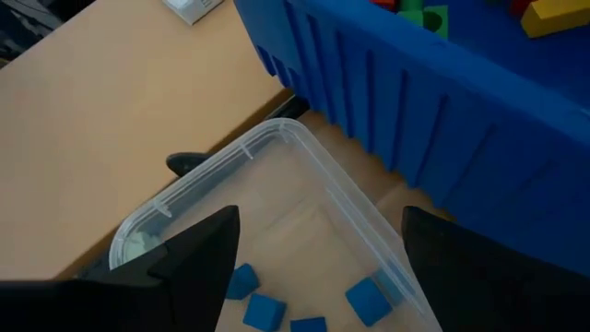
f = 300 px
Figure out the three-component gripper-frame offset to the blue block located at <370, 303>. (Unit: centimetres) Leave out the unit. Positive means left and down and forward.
(-6.1, 16.9, 13.3)
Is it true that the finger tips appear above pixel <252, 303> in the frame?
yes
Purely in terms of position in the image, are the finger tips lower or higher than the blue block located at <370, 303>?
higher
